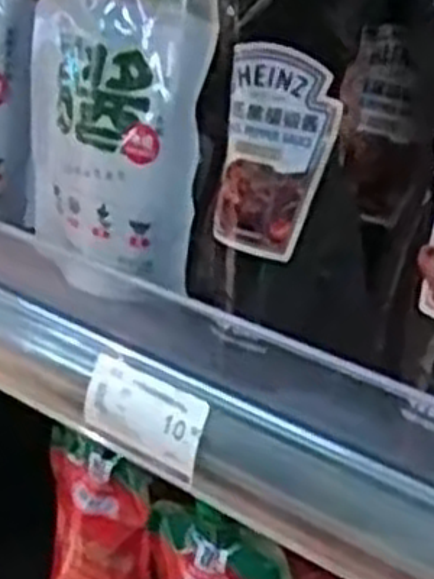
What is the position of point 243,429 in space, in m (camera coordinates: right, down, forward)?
(0.011, 0.058, 0.432)

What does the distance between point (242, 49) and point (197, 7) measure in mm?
56

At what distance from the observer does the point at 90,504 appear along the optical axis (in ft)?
1.80

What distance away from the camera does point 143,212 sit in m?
0.49

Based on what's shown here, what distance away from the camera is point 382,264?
16.47 inches

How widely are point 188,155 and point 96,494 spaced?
191 millimetres

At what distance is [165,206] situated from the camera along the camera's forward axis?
48.5 centimetres

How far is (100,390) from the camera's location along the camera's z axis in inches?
18.67

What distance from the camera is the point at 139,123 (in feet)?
1.58

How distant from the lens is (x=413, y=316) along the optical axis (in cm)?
39.9

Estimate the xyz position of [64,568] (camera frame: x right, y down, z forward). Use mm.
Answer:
(-86, 157, 575)

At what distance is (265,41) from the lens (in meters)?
0.41

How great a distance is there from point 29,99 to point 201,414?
0.20 m

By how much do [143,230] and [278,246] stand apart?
0.09 m

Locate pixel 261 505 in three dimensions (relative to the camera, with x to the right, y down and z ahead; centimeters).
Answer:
(1.9, 9.2, 43.7)

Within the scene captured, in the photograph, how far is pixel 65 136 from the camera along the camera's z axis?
1.698 ft
